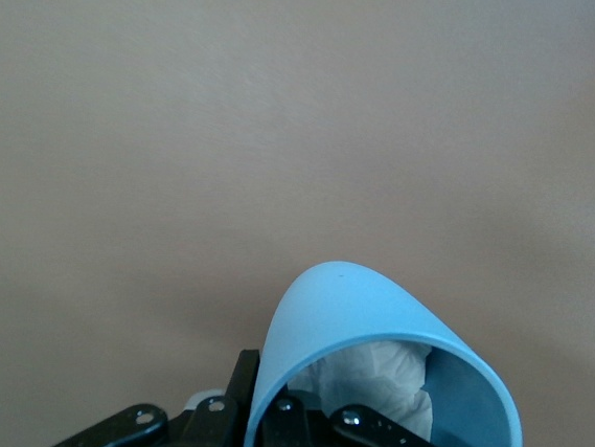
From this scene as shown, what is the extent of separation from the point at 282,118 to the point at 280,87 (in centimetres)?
1.9

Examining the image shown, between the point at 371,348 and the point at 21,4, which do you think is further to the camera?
the point at 21,4

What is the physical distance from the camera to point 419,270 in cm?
26.3

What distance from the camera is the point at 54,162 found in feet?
0.795

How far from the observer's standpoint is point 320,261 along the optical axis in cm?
25.9

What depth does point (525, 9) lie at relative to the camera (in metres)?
0.257

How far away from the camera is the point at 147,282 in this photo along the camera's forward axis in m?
0.252

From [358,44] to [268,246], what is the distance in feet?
0.452

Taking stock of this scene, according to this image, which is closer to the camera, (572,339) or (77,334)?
(77,334)

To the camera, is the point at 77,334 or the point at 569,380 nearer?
the point at 77,334

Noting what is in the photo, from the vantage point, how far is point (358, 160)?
10.08 inches

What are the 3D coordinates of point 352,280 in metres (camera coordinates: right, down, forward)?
(0.024, 0.024, 0.176)

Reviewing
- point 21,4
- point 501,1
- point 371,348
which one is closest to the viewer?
point 371,348

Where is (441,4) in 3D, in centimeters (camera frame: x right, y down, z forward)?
(9.0, -13.7, 25.3)

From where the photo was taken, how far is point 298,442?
0.094 meters

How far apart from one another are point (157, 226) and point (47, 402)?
0.133 meters

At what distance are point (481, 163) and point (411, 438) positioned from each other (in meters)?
0.205

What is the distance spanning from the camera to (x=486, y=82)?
0.258m

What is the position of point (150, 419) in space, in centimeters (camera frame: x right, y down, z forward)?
(-4.0, 5.3, 10.8)

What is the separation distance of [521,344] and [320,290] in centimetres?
18.4

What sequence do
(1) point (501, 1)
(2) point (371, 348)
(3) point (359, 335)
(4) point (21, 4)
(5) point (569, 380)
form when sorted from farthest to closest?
(5) point (569, 380)
(1) point (501, 1)
(4) point (21, 4)
(2) point (371, 348)
(3) point (359, 335)

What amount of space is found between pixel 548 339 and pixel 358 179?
0.551 ft

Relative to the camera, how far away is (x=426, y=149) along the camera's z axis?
258 mm
